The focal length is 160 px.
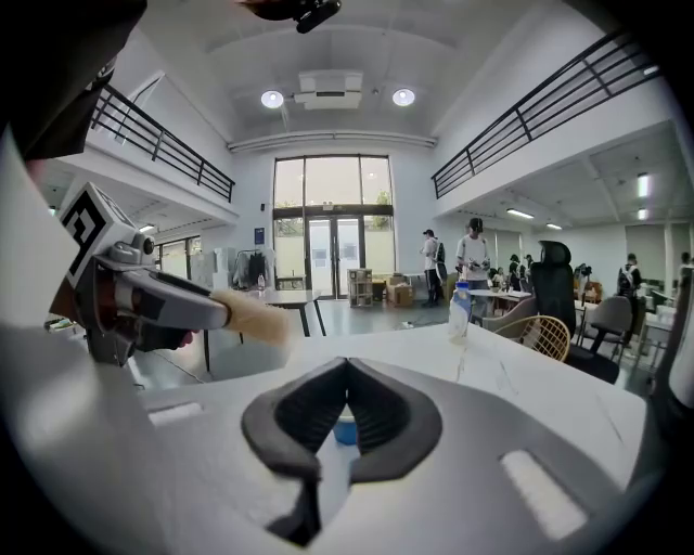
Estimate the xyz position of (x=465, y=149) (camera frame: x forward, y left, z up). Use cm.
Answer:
(266.5, -265.4, 290.2)

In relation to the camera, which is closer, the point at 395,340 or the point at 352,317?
the point at 395,340

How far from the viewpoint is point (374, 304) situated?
13.238ft

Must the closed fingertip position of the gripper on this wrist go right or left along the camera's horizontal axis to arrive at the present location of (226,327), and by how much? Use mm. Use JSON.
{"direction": "left", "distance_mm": 107}

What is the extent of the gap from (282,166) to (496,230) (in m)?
7.076

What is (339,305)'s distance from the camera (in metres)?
4.015

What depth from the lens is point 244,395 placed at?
0.258 meters

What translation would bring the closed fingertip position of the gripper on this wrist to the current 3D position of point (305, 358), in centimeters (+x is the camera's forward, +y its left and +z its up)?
(31.4, 11.4, -17.5)

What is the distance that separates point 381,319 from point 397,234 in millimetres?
2407

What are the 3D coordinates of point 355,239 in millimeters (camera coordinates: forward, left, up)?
(4342, -172, 1019)

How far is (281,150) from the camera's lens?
3.860 meters

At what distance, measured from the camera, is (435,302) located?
3.706m

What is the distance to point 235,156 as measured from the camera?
375.1cm

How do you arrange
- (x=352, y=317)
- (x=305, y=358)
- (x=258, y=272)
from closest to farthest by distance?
1. (x=305, y=358)
2. (x=352, y=317)
3. (x=258, y=272)

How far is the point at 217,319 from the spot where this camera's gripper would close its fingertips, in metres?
0.107

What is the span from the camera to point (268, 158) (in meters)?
3.849

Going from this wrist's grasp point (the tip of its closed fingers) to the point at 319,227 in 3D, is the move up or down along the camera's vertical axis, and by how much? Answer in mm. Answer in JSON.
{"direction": "up", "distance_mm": 1393}

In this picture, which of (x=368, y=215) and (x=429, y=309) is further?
(x=368, y=215)

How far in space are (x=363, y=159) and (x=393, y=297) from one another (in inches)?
157.43

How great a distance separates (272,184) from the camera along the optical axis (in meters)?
3.941

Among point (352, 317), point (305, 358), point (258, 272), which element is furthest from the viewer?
point (258, 272)

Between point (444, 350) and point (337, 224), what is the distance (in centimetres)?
423.6

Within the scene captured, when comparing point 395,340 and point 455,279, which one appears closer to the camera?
point 395,340

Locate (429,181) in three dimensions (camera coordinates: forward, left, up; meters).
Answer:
(4.125, -2.386, 2.802)

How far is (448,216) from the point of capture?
4212 mm

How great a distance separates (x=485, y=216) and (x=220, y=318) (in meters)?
6.343

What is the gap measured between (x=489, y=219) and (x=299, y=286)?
6.251 m
